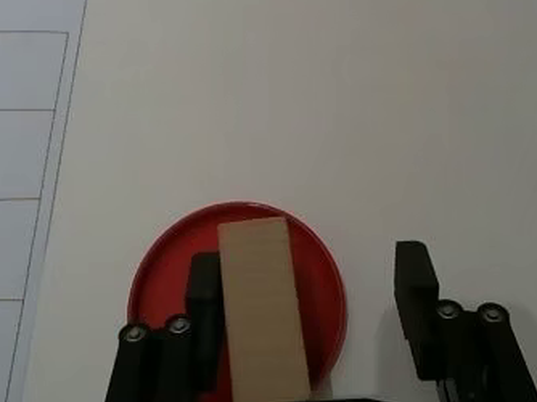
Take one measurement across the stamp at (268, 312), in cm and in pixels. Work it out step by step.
True size ≈ 1.9 cm
Edge pixels: (226, 318), (297, 308)
Apparent size = √((297 − 226)² + (318 − 308)²) = 72 px
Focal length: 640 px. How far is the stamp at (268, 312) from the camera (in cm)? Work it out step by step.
Distance = focal length × true size / apparent size = 640 × 1.9 / 72 = 16.9 cm
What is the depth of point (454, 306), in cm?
15.8
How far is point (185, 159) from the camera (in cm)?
22.8
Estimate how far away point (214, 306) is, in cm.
16.7
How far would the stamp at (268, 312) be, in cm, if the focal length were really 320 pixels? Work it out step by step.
Distance = focal length × true size / apparent size = 320 × 1.9 / 72 = 8.4 cm
